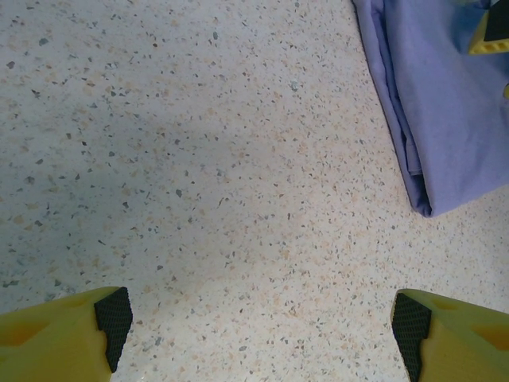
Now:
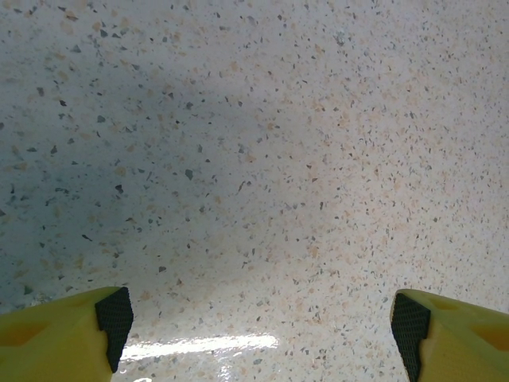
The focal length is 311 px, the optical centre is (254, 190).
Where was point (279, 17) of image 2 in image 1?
[244, 73]
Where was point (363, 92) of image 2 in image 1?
[317, 125]
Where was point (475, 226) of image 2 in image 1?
[432, 232]
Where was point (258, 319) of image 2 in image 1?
[240, 311]
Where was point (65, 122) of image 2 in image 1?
[86, 157]
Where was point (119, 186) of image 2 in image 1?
[125, 203]
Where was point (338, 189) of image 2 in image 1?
[302, 202]
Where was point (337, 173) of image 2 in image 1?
[300, 190]
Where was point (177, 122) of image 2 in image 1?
[168, 154]
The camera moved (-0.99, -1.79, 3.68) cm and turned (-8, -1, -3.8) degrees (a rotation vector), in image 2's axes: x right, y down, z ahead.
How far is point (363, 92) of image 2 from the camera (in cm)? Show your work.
In image 1: (317, 125)
Lens distortion: small
Corrected for the turn = (317, 125) rotated by (8, 1, 3.8) degrees = (331, 82)
Disparity in x = 331 - 363 = -32 px
Pixels from centre = 331 - 254 = 77 px
Depth = (focal length * move right - pixels from centre * move ahead) / disparity = (311 * (-0.99) - 77 * 3.68) / (-32) = (-307.89 - 283.36) / (-32) = -591.25 / (-32) = 18.5 cm
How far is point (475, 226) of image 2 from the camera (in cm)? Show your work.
In image 1: (432, 232)
Lens distortion: small
Corrected for the turn = (432, 232) rotated by (8, 1, 3.8) degrees = (435, 200)
Disparity in x = 435 - 475 = -40 px
Pixels from centre = 435 - 254 = 181 px
Depth = (focal length * move right - pixels from centre * move ahead) / disparity = (311 * (-0.99) - 181 * 3.68) / (-40) = (-307.89 - 666.08) / (-40) = -973.97 / (-40) = 24.3 cm
